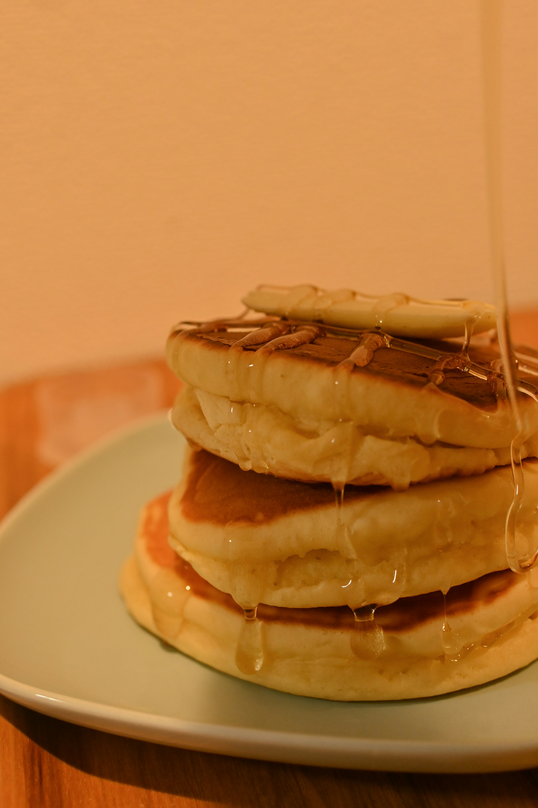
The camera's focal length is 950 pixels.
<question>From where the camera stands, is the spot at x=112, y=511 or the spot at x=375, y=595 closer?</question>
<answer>the spot at x=375, y=595</answer>
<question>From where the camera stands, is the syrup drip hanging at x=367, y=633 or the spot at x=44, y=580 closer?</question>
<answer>the syrup drip hanging at x=367, y=633</answer>
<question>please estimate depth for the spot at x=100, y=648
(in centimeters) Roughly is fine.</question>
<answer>23 centimeters</answer>
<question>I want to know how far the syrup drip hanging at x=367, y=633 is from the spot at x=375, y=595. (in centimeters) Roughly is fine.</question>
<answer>1 centimeter</answer>
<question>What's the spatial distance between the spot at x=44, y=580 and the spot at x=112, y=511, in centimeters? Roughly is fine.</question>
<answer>4 centimeters</answer>
